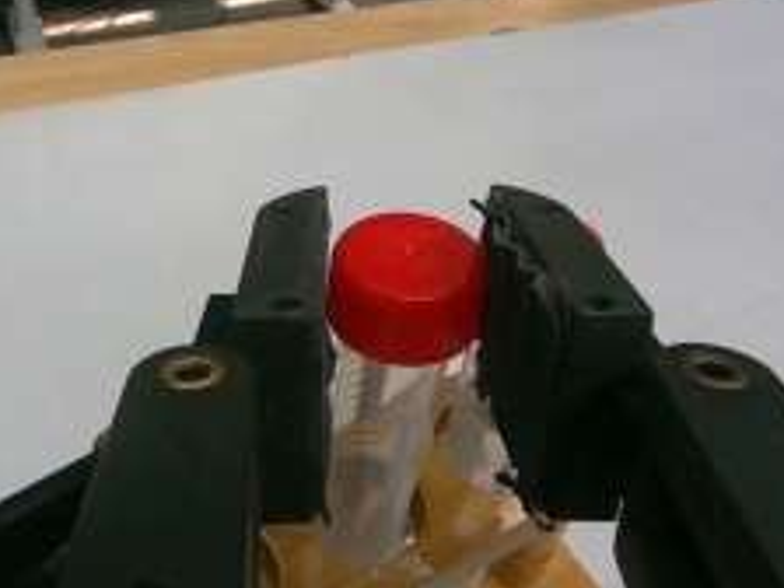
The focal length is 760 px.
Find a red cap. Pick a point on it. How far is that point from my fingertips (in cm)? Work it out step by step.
Where the fingertips would meet: at (401, 279), depth ~ 11.4 cm
Red cap: at (404, 302), depth ~ 9.0 cm
Ahead = object depth - fingertip depth = 9.0 - 11.4 = -2.4 cm
Right of the fingertips ~ -0.2 cm
Down from the fingertips ~ 0.1 cm
Total distance = sqrt(ahead**2 + right**2 + down**2) = sqrt((-2.4)**2 + (-0.2)**2 + 0.1**2) = 2.4 cm
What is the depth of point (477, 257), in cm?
9.8
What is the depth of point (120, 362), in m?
0.26
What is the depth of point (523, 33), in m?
0.50
